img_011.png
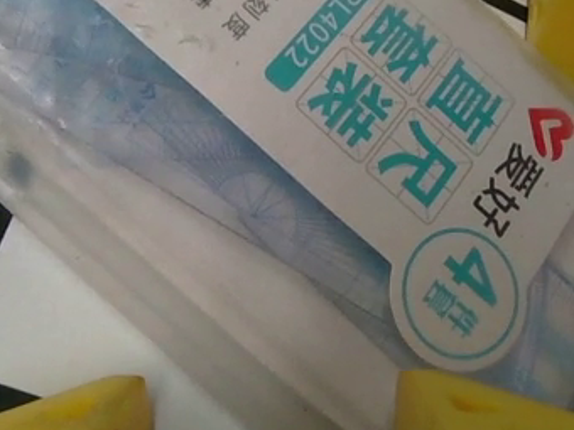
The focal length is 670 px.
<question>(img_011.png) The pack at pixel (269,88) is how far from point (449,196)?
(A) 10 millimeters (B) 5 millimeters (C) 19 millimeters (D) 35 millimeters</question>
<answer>(D) 35 millimeters</answer>
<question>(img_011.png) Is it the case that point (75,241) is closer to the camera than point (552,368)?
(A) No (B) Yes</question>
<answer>(B) Yes</answer>
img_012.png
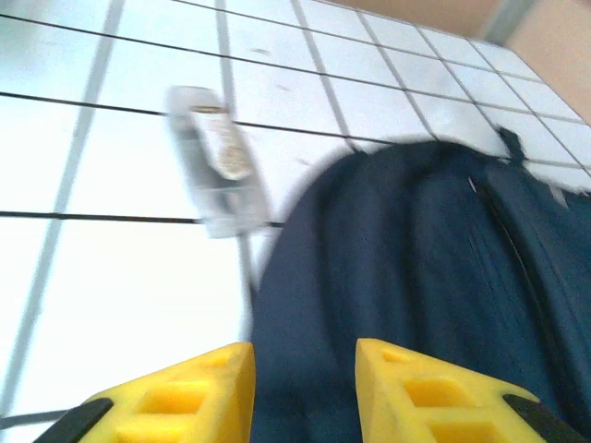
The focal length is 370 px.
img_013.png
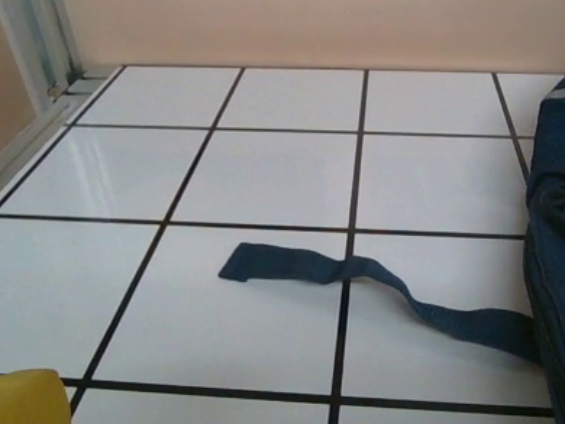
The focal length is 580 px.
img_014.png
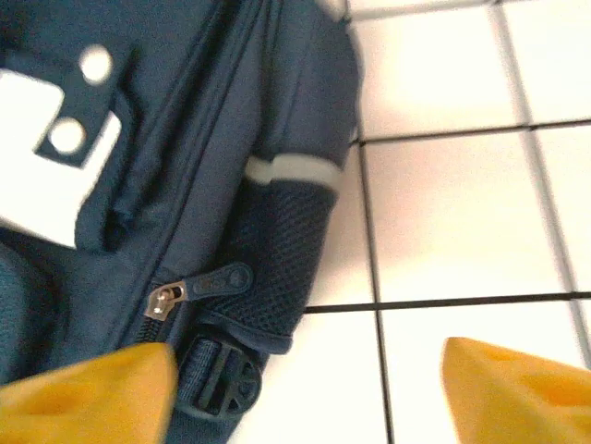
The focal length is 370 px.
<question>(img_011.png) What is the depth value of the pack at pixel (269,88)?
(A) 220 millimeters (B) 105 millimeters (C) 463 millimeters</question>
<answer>(B) 105 millimeters</answer>
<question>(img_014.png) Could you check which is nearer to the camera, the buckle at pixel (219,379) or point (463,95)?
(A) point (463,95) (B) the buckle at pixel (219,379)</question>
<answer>(B) the buckle at pixel (219,379)</answer>
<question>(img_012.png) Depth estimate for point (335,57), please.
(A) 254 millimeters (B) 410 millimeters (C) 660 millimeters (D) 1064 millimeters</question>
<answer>(B) 410 millimeters</answer>
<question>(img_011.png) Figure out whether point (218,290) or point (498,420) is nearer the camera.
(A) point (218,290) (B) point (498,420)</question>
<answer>(B) point (498,420)</answer>
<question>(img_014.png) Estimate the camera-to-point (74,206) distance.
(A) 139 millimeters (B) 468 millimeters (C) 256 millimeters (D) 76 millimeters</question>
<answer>(A) 139 millimeters</answer>
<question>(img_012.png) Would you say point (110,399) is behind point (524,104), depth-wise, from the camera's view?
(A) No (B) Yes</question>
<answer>(A) No</answer>
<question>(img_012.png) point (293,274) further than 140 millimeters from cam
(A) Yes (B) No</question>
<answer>(A) Yes</answer>
